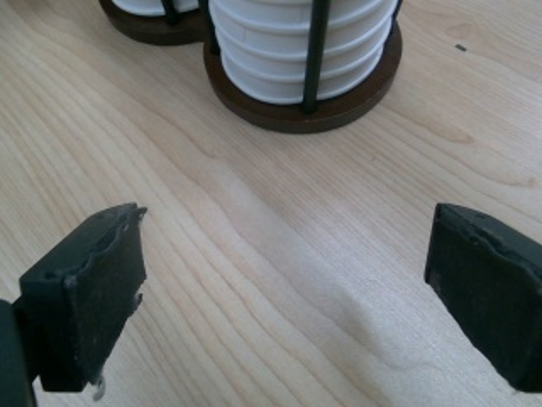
the spot at pixel (314, 177) depth (from camera): 183 millimetres.
the spot at pixel (434, 312) or the spot at pixel (199, 211) farther away: The spot at pixel (199, 211).
the spot at pixel (480, 200) z distance from camera: 173 millimetres.
the spot at pixel (417, 19) depth: 219 millimetres.
range to the spot at pixel (380, 66): 189 millimetres.
measured distance the spot at pixel (434, 312) to the spot at pixel (380, 66): 120 millimetres.
lens-to-spot at pixel (287, 299) distance: 160 millimetres.
